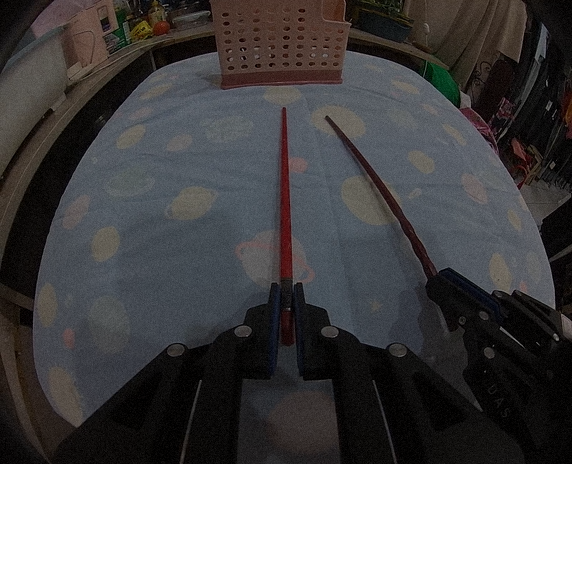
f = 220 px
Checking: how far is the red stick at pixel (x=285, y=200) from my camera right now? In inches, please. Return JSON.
{"answer_in": 6.4}
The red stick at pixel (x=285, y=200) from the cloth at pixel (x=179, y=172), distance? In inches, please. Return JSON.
{"answer_in": 4.1}
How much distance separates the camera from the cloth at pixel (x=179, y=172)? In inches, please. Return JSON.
{"answer_in": 7.1}
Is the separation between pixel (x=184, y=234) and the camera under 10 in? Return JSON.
{"answer": true}
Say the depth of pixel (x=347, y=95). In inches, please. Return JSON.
{"answer_in": 10.0}
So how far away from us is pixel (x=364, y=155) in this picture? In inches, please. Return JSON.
{"answer_in": 7.7}
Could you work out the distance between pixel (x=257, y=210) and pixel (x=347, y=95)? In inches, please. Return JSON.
{"answer_in": 8.7}
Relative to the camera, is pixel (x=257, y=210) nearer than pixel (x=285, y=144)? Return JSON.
{"answer": true}
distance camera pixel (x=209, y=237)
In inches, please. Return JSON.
{"answer_in": 5.9}
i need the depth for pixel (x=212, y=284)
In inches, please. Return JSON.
{"answer_in": 5.3}
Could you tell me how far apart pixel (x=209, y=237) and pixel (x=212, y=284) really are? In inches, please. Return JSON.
{"answer_in": 1.4}
